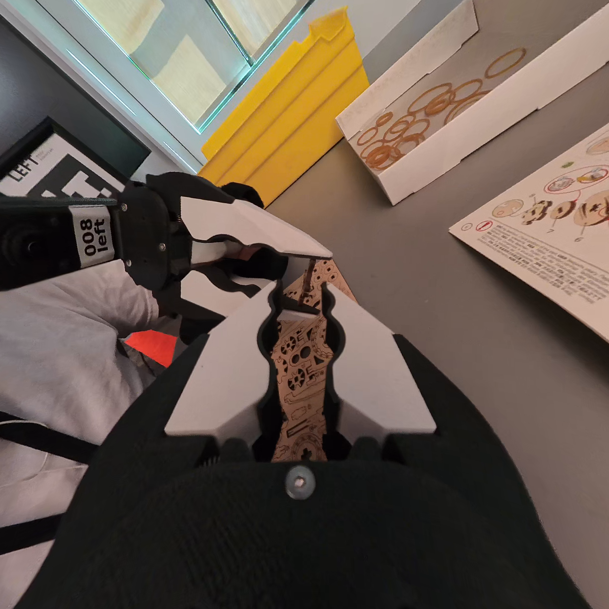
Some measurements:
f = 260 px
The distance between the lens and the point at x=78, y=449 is 21.6 cm.
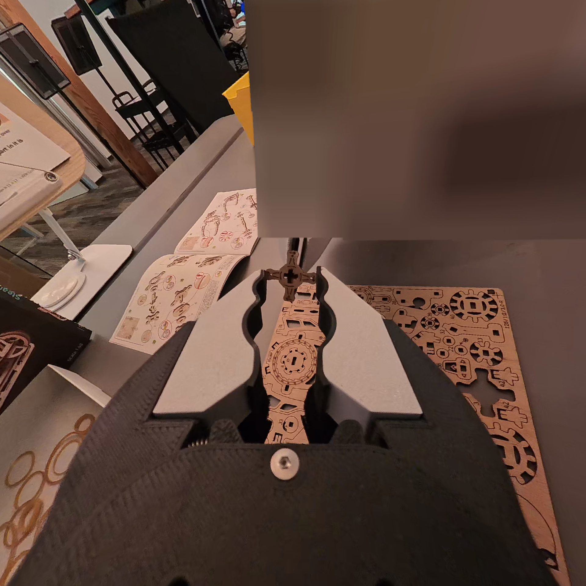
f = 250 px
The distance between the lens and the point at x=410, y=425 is 6.1 cm.
